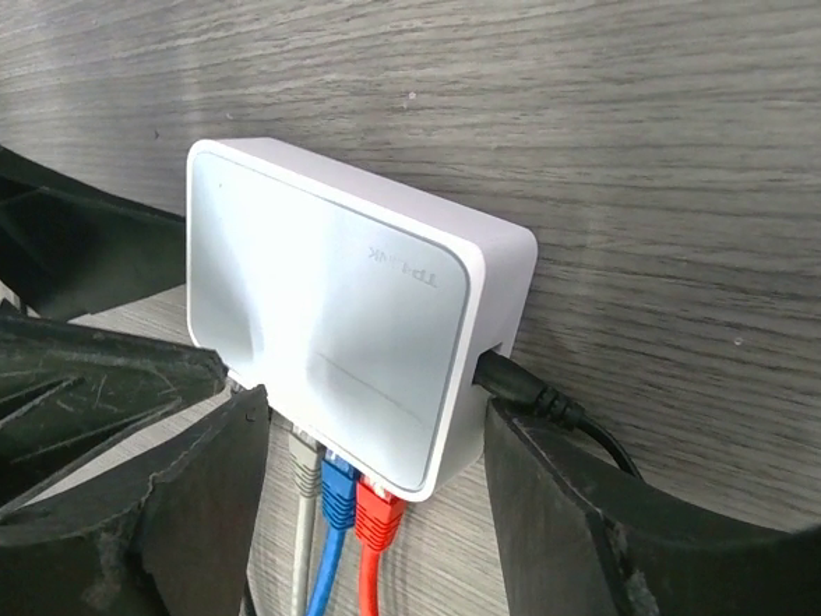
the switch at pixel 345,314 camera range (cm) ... 14.3
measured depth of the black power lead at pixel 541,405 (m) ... 0.128
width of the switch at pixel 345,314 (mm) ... 70
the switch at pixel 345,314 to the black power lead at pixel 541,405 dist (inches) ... 1.9
